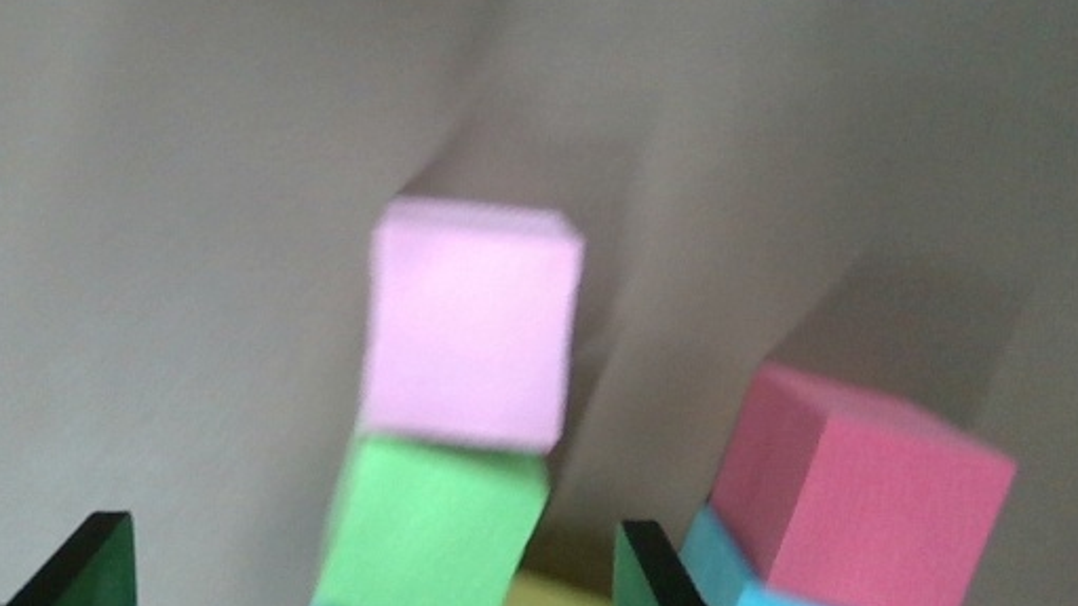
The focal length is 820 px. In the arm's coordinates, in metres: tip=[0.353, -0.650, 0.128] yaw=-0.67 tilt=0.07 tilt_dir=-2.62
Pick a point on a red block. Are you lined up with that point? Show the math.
Red block: at (863, 499)
Where the gripper would land: (399, 426)
Offset right in the picture: about 0.137 m
Offset up in the picture: about -0.025 m
Picture right, in the arm's axes = (cos(yaw), sin(yaw)) = (cos(-0.67), sin(-0.67)) = (0.784, -0.621)
Picture up, in the arm's axes = (-sin(yaw), cos(yaw)) = (0.621, 0.784)
Move = offset right * picture right + offset up * picture up = 0.137 * (0.784, -0.621) + (-0.025) * (0.621, 0.784) = (0.092, -0.105) m
New position = tip + move = (0.353, -0.650) + (0.092, -0.105) = (0.445, -0.755) m
Distance to move = sqrt(0.092^2 + (-0.105)^2) = 0.140 m
Lined up (within 0.02 m)? 0.140 >= 0.02, so no
